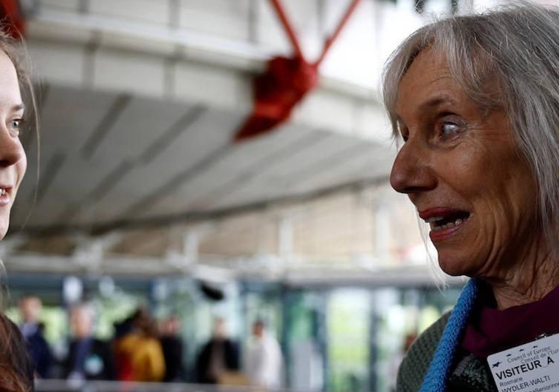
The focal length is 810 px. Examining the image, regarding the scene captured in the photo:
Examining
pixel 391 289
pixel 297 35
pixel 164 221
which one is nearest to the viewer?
pixel 297 35

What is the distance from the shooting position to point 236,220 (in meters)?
19.3

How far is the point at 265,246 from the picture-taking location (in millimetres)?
23616

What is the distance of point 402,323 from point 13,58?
14073 millimetres

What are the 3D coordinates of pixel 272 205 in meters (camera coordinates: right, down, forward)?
(-0.16, 0.22, 17.67)

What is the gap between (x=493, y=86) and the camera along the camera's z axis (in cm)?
143

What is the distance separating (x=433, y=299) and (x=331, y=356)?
3078 millimetres

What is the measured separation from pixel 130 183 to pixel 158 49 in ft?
17.8

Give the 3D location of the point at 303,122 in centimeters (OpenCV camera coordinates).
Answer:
(33, -104, 1148)

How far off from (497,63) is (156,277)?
1707cm

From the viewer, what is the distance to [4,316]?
170cm

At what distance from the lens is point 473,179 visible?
1.43 metres

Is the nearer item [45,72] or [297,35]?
[45,72]

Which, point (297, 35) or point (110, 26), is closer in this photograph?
point (110, 26)

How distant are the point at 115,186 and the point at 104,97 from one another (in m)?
5.38

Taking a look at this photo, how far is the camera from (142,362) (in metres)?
10.4

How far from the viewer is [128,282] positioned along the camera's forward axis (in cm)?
1830

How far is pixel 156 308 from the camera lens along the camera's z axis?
18318 mm

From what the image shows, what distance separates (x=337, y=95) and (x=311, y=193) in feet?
16.0

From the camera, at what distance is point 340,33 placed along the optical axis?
1133 centimetres

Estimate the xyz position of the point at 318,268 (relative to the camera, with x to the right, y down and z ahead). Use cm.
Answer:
(81, 151, 1679)

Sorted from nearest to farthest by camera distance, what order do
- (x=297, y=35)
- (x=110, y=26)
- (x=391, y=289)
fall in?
(x=110, y=26) → (x=297, y=35) → (x=391, y=289)

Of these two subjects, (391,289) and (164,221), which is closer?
(391,289)
